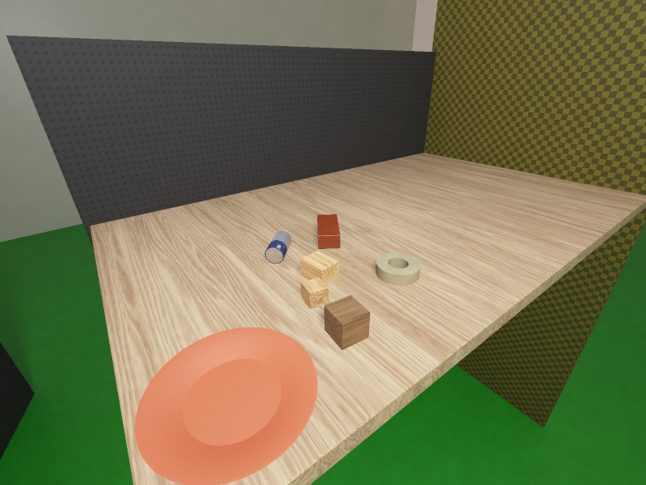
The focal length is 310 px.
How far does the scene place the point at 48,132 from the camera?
60.1 centimetres

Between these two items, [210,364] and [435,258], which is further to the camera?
[435,258]

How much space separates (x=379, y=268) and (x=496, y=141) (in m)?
0.837

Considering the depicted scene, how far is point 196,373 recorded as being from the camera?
33.1 cm

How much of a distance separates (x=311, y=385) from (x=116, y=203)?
2.134ft

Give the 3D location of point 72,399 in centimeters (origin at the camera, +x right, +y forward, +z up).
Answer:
(-108.2, 135.8, -67.8)

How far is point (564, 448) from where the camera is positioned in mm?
1142

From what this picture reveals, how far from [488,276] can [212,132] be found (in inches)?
26.89

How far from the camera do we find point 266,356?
0.348 m

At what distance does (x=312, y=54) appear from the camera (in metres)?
0.855

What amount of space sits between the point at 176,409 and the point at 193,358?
0.182ft

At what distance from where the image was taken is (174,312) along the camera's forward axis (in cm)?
42.9

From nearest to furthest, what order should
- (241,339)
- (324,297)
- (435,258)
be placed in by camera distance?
(241,339) < (324,297) < (435,258)

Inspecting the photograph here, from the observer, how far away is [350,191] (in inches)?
34.06

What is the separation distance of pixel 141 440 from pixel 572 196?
99.5 cm

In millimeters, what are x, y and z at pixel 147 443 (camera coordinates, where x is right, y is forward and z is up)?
(-145, 259, -165)

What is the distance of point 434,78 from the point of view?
3.804 feet

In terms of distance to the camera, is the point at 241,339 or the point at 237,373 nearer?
the point at 237,373

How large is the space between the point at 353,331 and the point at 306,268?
0.150m

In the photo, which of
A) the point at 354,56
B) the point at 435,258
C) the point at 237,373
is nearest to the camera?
the point at 237,373

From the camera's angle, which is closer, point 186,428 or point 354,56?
point 186,428

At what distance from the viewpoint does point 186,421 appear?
28.7 cm

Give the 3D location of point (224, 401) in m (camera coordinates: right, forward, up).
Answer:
(-0.096, 0.304, -0.153)
